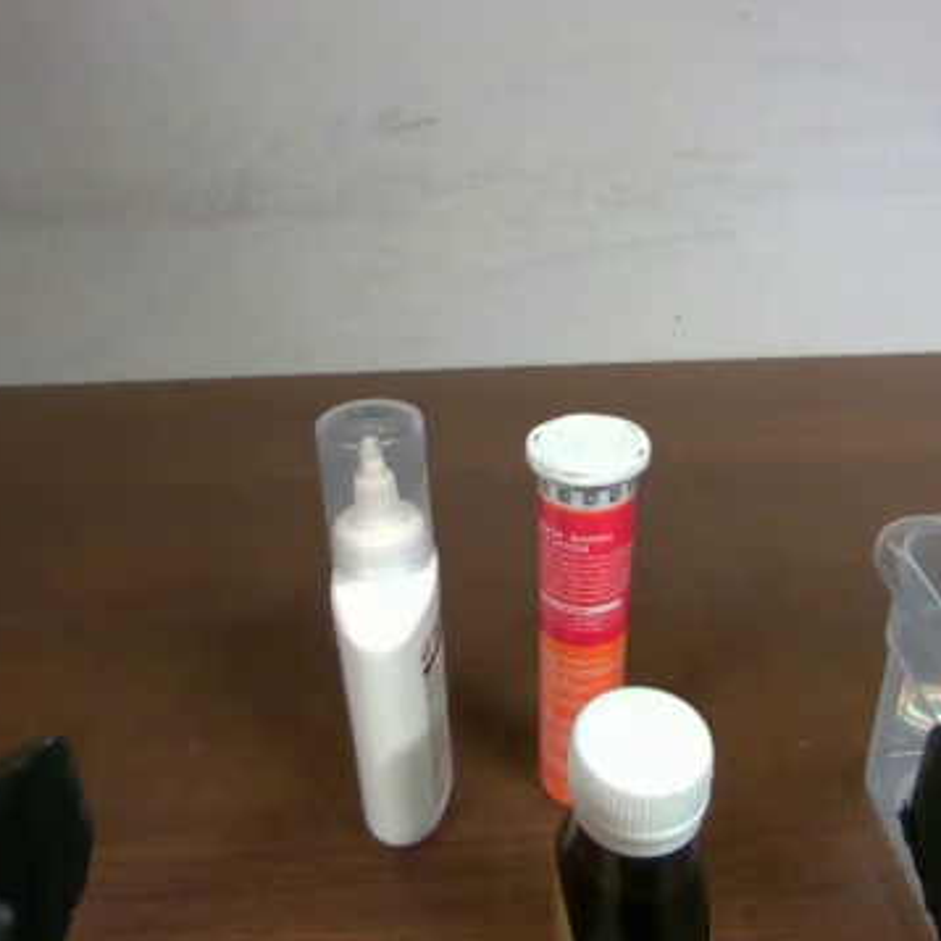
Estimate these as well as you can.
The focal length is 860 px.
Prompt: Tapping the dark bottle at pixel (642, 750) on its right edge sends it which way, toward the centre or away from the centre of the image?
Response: toward the centre

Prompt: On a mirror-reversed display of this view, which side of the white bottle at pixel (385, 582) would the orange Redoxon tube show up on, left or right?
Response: left

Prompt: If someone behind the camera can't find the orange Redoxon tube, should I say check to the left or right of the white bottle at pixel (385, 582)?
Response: right

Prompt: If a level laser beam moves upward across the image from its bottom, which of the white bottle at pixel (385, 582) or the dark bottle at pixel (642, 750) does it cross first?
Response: the dark bottle

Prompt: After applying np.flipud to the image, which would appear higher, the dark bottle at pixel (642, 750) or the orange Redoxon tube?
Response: the dark bottle

